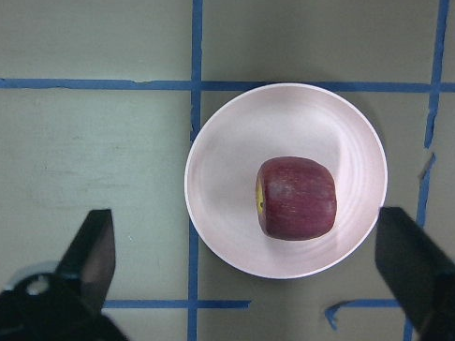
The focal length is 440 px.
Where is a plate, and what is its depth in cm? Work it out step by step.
Position in the image: (281, 120)
Edges: (184, 181), (387, 181)
Size in the image = 387 − 184 = 203 px
True size ≈ 19.8 cm
Distance = focal length × true size / size in the image = 440 × 19.8 / 203 = 42.9 cm
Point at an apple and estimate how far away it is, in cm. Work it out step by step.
Position in the image: (295, 191)
Edges: (296, 156), (296, 240)
Size in the image = 240 − 156 = 84 px
True size ≈ 7.3 cm
Distance = focal length × true size / size in the image = 440 × 7.3 / 84 = 38.2 cm
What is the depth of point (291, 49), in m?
0.431
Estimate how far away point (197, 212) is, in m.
0.436
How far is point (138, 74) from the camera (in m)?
0.431
